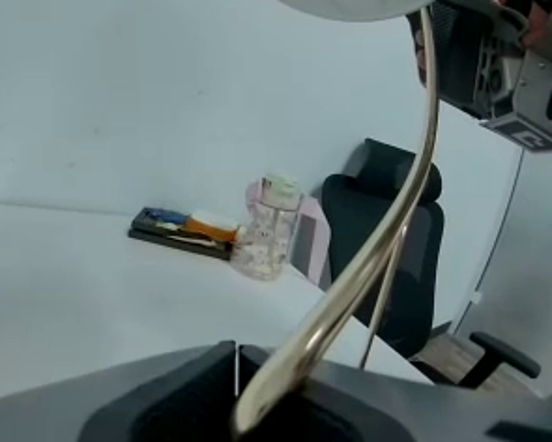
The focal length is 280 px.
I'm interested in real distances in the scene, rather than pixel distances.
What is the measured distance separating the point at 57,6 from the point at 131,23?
16.6cm

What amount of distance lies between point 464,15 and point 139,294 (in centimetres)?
45.1

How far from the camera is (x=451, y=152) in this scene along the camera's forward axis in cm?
122.8

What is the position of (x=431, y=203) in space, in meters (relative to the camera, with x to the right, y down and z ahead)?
(0.564, -0.058, 0.982)

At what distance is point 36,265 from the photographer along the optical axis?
307mm

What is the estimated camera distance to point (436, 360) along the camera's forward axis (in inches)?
69.95

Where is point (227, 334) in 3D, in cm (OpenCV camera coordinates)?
(-5.5, 13.6, 32.3)

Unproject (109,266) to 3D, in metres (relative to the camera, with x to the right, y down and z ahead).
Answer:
(-0.246, 0.073, 0.375)

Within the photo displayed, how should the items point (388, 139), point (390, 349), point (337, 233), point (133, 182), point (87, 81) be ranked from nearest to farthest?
point (390, 349) < point (87, 81) < point (133, 182) < point (337, 233) < point (388, 139)

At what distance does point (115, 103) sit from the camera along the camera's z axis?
509 mm

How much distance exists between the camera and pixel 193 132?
2.032 ft

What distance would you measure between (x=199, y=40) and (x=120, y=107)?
0.238 meters

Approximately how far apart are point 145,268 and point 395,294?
75.9 cm

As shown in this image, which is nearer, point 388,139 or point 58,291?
point 58,291

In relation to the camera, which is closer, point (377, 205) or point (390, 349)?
point (390, 349)

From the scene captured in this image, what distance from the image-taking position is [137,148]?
0.566 m

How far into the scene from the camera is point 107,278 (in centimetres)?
34.6

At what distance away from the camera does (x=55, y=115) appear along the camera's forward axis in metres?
0.452

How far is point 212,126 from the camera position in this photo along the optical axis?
638mm

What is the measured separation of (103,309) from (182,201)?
406 mm

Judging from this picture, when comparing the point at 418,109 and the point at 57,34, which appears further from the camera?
the point at 418,109

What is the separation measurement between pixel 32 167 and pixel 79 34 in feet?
0.990

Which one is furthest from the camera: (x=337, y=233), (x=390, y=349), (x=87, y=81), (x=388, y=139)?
(x=388, y=139)
